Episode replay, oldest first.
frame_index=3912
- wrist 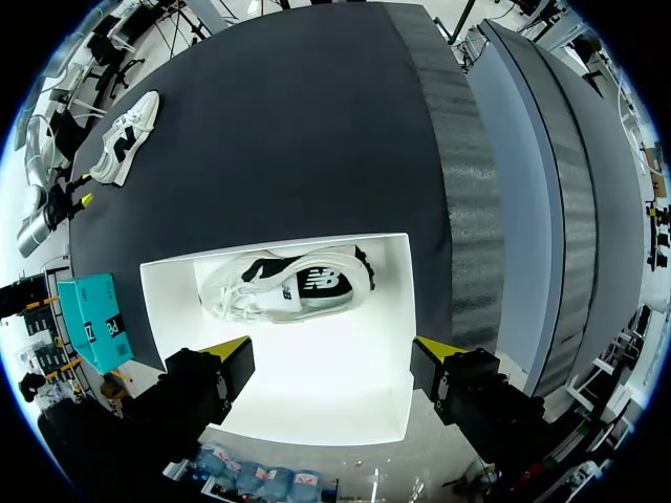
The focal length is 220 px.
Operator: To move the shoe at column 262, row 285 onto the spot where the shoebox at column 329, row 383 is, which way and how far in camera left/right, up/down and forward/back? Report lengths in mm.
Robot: right by 90 / down by 204 / forward by 87
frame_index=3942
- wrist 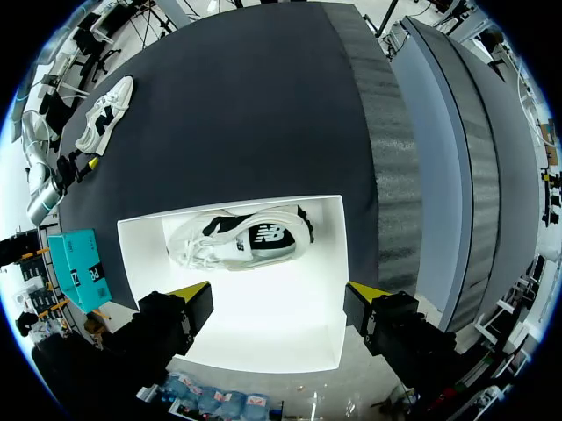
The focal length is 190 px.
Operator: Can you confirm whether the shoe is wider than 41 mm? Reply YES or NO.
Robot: YES
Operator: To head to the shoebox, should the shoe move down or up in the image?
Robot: down
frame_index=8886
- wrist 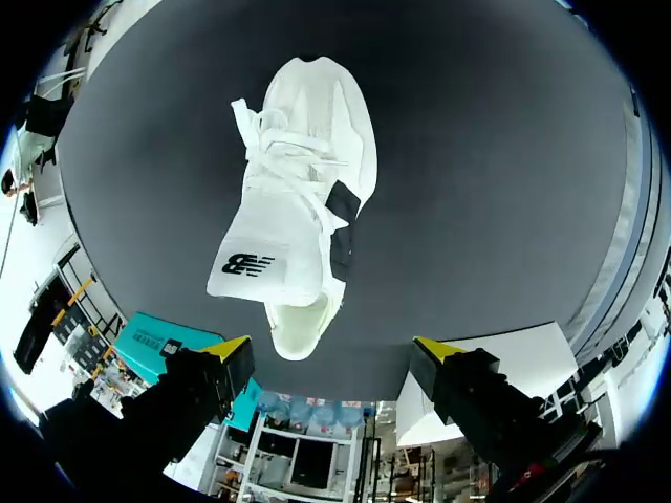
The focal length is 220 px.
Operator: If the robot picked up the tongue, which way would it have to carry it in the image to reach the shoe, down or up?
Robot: up
